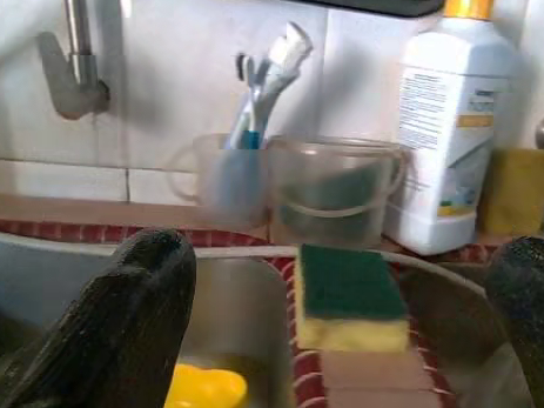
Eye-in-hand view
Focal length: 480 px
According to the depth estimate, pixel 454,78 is 371 millimetres from the camera.
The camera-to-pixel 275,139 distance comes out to 434 millimetres.
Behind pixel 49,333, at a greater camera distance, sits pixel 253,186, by 370 millimetres.
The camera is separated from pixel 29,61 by 460 millimetres.
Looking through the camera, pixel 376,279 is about 327 millimetres away.
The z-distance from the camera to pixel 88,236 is 435 millimetres.
